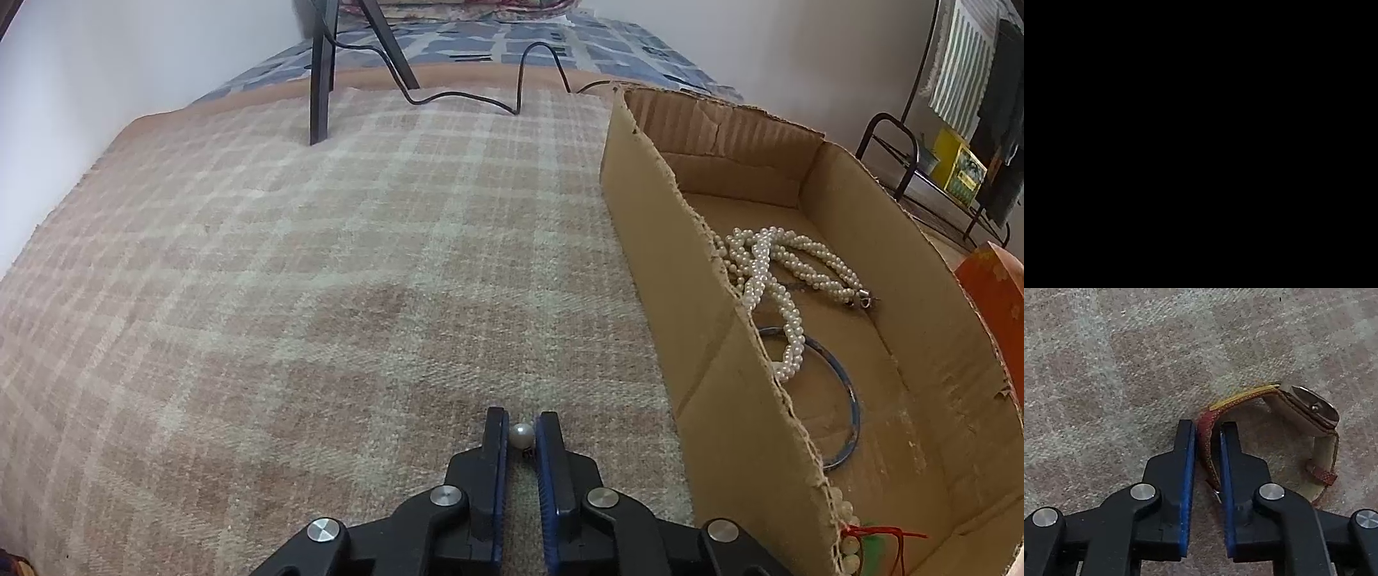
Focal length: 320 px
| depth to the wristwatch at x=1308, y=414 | 13 cm |
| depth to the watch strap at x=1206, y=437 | 12 cm |
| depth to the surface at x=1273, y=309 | 14 cm |
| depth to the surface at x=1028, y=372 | 11 cm |
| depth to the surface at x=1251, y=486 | 9 cm |
